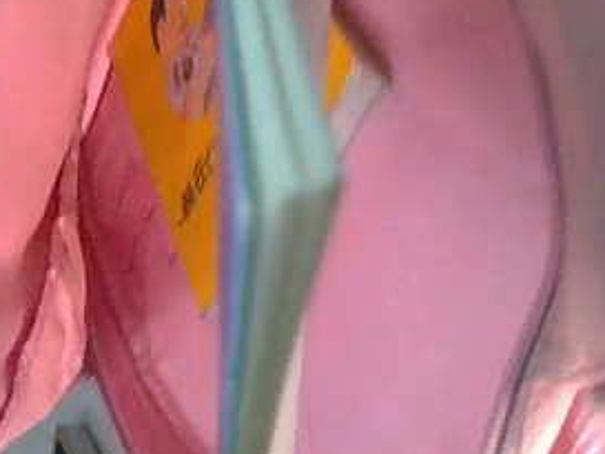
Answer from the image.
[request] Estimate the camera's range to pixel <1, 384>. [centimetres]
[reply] 30.5 centimetres.
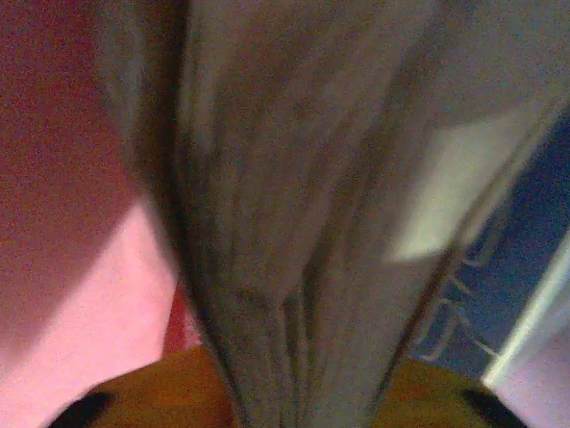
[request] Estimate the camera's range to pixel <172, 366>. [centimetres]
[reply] 7.3 centimetres.
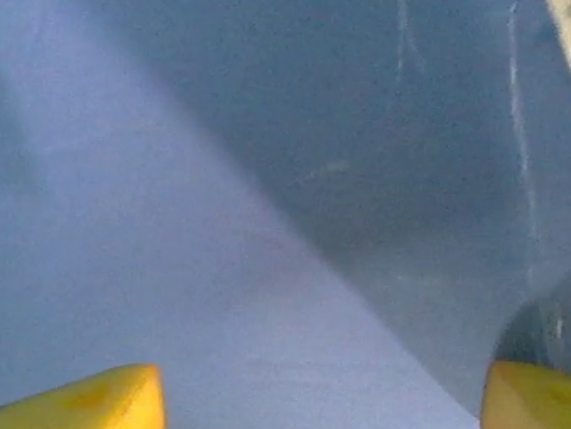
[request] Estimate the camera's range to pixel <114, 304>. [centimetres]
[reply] 12.8 centimetres.
